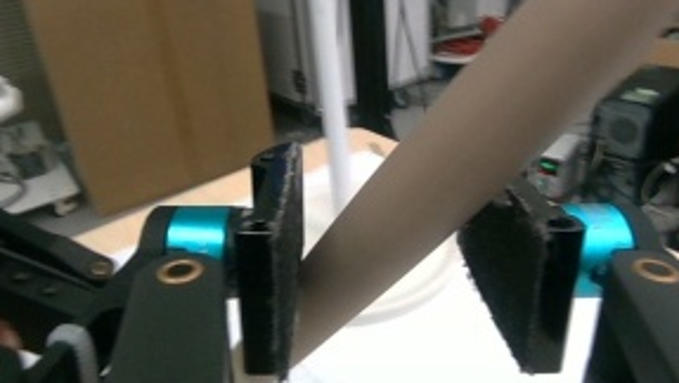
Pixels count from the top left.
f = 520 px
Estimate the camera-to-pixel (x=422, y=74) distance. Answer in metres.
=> 2.65 meters
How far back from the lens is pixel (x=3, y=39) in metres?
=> 2.02 meters
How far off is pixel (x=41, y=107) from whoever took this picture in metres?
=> 2.20 meters
